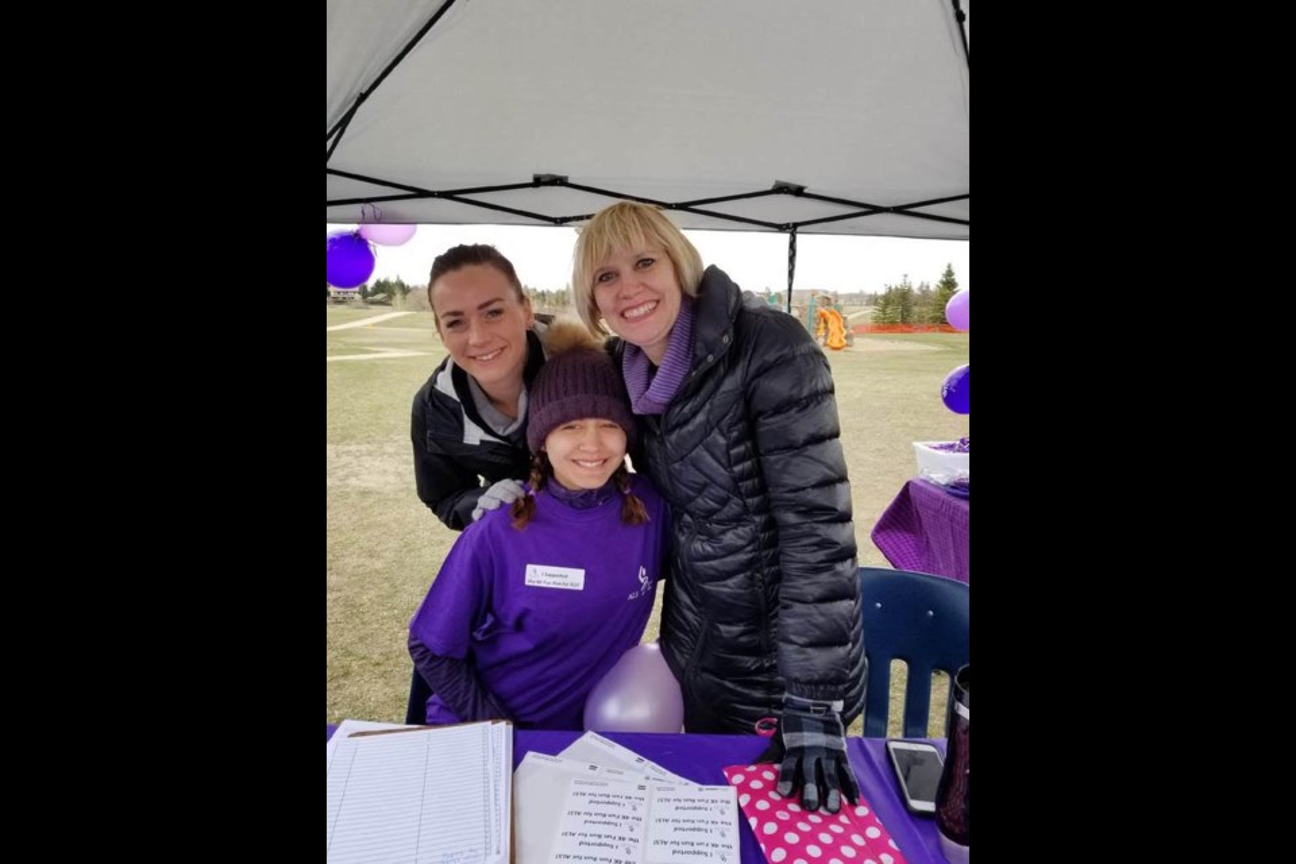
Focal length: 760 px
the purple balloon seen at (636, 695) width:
0.5 feet
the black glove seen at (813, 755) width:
0.4 feet
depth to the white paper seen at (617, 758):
3.3 feet
